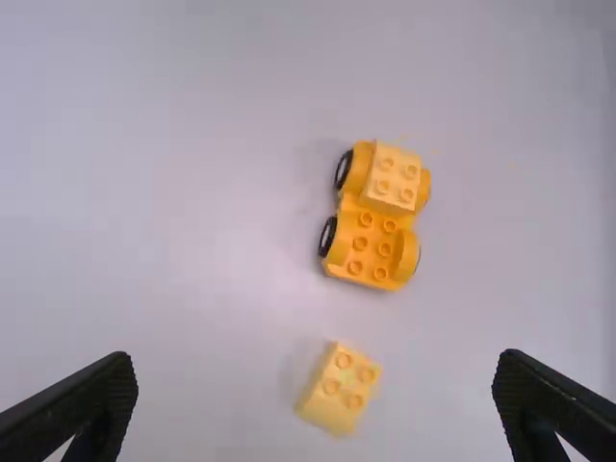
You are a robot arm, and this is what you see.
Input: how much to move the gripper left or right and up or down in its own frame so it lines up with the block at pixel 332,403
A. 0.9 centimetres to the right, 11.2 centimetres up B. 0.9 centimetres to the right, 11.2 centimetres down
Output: B
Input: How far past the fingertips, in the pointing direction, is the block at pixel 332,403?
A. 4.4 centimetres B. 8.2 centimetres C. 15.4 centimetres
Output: B
